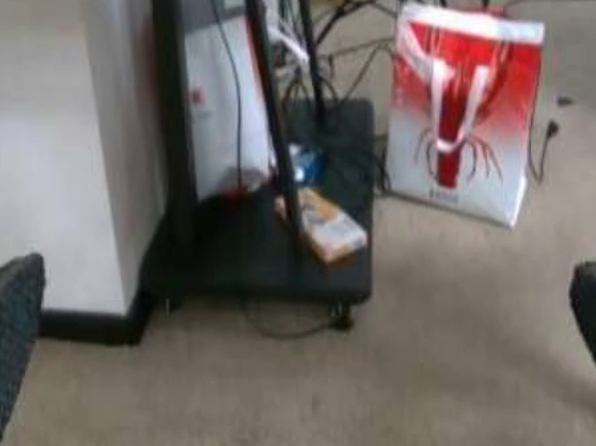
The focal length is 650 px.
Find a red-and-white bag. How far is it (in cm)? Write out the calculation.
Pixel: (461, 113)
Edges: (390, 106), (531, 123)
Apparent span = √((531 − 390)² + (123 − 106)²) = 142 px
Physical span ≈ 27.9 cm
Distance from the camera = focal length × physical span ÷ apparent span = 650 × 27.9 ÷ 142 = 127.7 cm
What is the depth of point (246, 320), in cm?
116.2
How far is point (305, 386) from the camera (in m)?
1.039
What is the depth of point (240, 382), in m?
1.052
